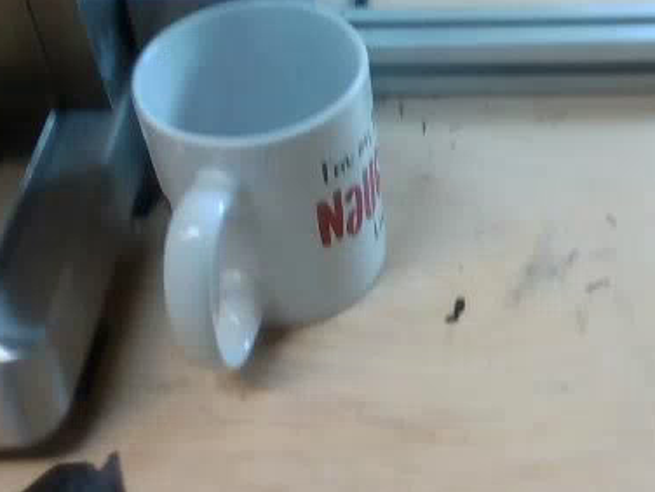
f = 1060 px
the white mug near <270, 177> distance from viewpoint	0.352 m
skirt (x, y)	Skirt not visible
depth to point <290, 405>	0.385 m
point <547, 243> vs point <201, 147> closest	Point <201, 147>
